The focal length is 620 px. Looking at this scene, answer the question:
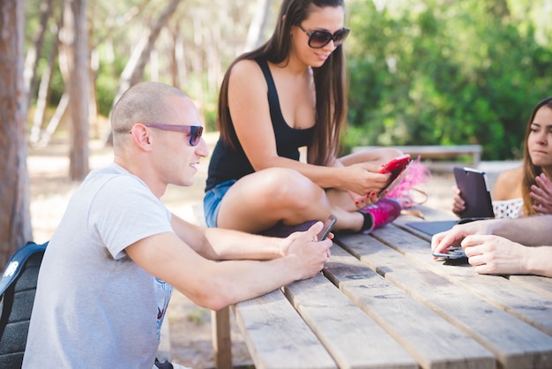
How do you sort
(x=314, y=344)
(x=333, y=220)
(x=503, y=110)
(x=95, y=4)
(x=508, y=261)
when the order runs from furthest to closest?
(x=95, y=4) > (x=503, y=110) > (x=333, y=220) > (x=508, y=261) > (x=314, y=344)

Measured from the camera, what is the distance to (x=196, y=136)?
2.16 m

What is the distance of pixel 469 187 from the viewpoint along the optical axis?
3.22 m

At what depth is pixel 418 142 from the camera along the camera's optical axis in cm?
1266

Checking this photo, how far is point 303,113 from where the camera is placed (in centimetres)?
349

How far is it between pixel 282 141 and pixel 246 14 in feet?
95.9

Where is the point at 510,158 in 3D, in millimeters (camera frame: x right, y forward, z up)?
(4839, 12789, 538)

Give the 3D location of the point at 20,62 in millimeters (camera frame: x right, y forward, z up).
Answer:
(-2209, 5355, 1057)

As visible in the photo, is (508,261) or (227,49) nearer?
(508,261)

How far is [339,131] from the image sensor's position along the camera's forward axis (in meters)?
3.57

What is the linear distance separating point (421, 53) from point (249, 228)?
11406 millimetres

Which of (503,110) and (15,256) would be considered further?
(503,110)

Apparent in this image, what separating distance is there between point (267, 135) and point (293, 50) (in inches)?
21.9

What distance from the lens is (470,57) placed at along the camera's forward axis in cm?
1288

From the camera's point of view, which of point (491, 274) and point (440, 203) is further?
point (440, 203)

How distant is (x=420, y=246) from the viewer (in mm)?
2713

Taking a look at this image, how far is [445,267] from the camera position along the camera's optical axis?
7.55 feet

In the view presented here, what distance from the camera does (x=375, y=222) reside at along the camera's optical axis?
3170 millimetres

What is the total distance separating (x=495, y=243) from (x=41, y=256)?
165 cm

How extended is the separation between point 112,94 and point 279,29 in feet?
112

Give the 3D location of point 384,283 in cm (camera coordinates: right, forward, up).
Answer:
(37, 211, -34)

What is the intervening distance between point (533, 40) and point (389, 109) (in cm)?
375

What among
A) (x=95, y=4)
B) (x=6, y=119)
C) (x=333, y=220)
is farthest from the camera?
(x=95, y=4)
